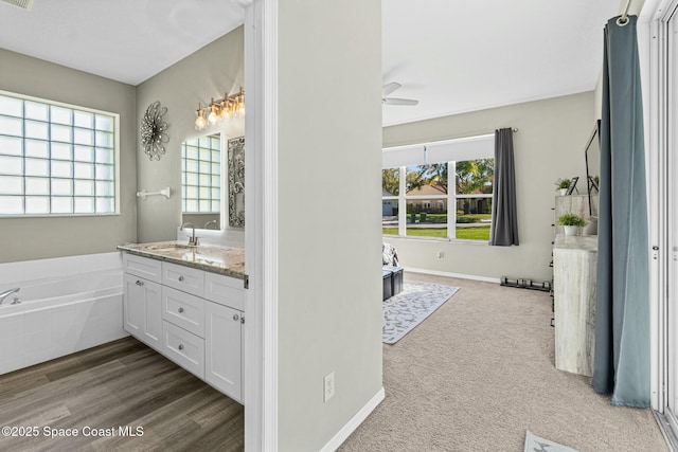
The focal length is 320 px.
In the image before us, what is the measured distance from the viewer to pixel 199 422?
180 centimetres

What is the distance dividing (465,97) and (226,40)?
331 centimetres

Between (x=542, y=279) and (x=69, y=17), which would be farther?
(x=542, y=279)

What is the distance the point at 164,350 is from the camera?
2.38 metres

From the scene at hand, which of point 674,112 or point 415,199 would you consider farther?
point 415,199

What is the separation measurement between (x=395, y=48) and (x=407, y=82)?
34.5 inches

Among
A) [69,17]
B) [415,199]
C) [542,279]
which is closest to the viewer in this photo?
[69,17]

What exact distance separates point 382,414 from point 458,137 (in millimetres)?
4640

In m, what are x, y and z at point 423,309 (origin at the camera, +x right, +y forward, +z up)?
(0.96, 3.67, -0.96)

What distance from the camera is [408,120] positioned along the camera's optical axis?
5695mm

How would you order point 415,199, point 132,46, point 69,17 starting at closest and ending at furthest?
point 69,17
point 132,46
point 415,199

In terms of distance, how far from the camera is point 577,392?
2.04m

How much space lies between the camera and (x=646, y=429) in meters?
1.69

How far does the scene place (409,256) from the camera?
5.93 metres

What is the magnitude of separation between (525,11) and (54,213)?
4.97m

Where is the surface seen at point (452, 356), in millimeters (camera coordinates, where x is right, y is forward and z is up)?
(905, 2551, -1035)

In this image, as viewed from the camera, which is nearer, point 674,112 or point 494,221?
point 674,112

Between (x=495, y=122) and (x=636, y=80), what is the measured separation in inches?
130

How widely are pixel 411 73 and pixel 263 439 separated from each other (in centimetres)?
382

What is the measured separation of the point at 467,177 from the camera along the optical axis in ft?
17.9

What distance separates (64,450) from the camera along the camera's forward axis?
158cm

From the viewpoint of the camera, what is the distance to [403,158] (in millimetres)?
5992

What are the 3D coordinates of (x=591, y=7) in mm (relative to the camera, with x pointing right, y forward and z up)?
(2015, 2561, 1740)
